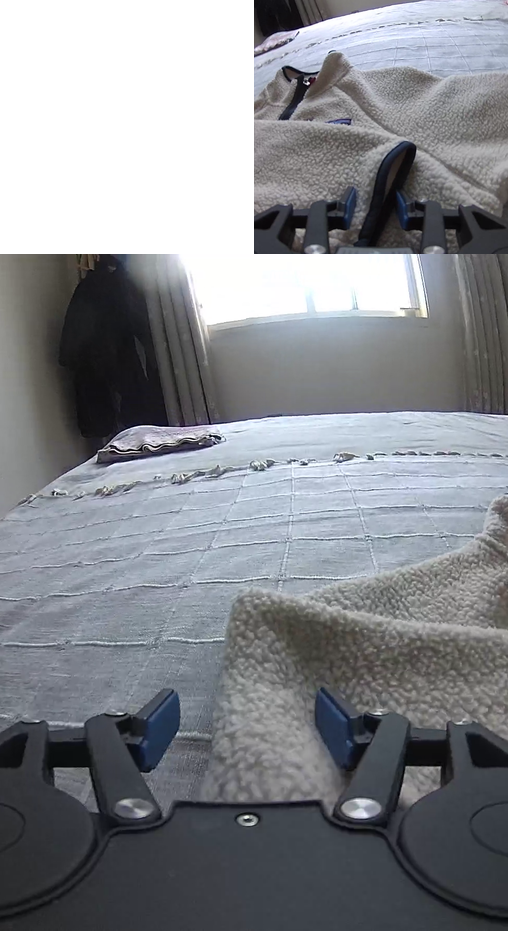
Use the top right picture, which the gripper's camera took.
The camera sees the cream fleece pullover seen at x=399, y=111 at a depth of 24.5 cm.
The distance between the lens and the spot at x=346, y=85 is 30.9 cm.
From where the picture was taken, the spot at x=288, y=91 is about 37.0 cm away.
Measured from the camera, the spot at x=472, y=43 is 41.1 cm away.
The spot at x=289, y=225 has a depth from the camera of 7.3 cm.
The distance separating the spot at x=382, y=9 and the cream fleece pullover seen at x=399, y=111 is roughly 106.1 cm.
